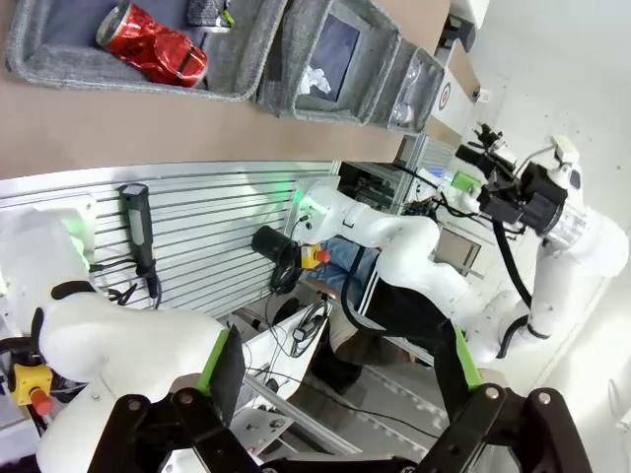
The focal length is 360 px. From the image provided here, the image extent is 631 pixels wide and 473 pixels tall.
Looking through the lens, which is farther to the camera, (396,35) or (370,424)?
(370,424)

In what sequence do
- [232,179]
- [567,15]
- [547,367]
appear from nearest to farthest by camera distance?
[232,179] < [567,15] < [547,367]

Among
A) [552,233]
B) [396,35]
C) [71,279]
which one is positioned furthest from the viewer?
[396,35]

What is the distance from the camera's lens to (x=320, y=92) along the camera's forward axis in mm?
633

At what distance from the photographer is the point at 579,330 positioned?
2896mm

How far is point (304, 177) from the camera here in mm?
1028

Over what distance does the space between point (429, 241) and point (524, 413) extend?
0.873 metres

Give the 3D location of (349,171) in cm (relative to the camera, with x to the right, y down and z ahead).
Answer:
(20.8, -49.9, 247.7)

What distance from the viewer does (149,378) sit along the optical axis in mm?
288

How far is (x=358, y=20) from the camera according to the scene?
1.947 ft

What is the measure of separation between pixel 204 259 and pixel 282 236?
23.1 centimetres

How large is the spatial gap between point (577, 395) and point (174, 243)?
3.116 m

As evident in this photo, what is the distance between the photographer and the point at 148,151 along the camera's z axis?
40.7 centimetres

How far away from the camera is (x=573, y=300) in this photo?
46.9cm

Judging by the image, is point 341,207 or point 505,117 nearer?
point 341,207

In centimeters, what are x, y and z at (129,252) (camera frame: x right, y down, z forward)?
(-35.6, 1.8, 60.7)

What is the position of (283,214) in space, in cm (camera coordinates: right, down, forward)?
(-10.5, -8.3, 102.9)

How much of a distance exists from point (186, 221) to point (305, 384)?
3.070 metres

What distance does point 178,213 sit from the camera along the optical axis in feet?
2.267

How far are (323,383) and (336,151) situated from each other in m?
2.956

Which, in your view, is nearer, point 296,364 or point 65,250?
point 65,250

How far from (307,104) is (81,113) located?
0.405 meters

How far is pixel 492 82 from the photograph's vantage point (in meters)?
3.042
